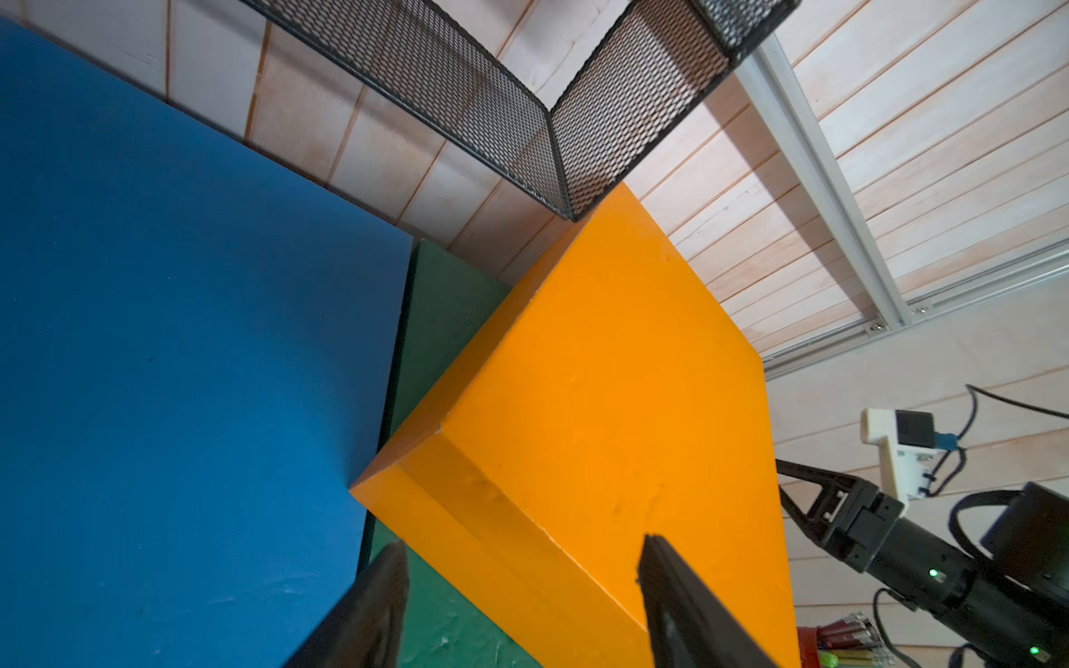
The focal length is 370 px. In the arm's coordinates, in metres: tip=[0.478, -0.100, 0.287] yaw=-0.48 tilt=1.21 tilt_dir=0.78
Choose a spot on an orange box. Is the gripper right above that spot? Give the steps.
Orange box: pixel (588, 435)
Going straight down, the gripper lands at: (338, 593)
Error right in the image: about 0.064 m
Error up in the image: about 0.057 m
Image right, in the arm's axes = (cos(yaw), sin(yaw)) = (cos(-0.48), sin(-0.48)) = (0.887, -0.462)
Image up, in the arm's axes = (-sin(yaw), cos(yaw)) = (0.462, 0.887)
Move = error right * image right + error up * image up = 0.064 * (0.887, -0.462) + 0.057 * (0.462, 0.887) = (0.083, 0.021) m
New position = tip + move = (0.478, -0.100) + (0.083, 0.021) = (0.561, -0.079) m
Length of the move = sqrt(0.083^2 + 0.021^2) = 0.086 m
Lined up (within 0.02 m)? 0.086 >= 0.02, so no
